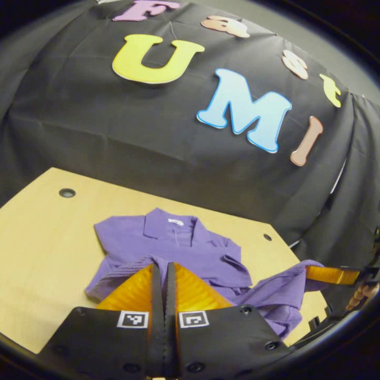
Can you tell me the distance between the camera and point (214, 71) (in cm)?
49.0

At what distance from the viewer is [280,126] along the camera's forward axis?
602mm

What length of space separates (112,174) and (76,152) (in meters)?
0.185

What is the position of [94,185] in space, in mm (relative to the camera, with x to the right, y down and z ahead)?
(-345, -23, 542)

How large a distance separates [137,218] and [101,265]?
21.5cm

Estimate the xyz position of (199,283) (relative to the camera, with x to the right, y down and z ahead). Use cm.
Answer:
(0.9, 7.5, 10.4)

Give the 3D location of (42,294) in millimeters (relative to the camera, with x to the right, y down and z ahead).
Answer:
(-232, 201, 142)

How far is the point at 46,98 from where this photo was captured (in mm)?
409

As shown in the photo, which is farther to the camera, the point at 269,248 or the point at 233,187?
the point at 233,187

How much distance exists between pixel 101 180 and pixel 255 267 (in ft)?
2.202

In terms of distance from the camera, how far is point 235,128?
0.590 metres

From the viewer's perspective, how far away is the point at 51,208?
0.333 m

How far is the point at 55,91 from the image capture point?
0.408 metres

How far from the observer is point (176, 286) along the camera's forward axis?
0.098 meters

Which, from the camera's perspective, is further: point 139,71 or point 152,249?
point 139,71

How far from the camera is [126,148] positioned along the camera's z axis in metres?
0.574

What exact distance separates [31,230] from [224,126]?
701 mm

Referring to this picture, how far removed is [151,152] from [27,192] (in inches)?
18.05

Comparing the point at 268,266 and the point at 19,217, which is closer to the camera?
the point at 19,217

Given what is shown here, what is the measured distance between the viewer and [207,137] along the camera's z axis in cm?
60.5

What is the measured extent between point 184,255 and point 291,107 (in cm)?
79.0
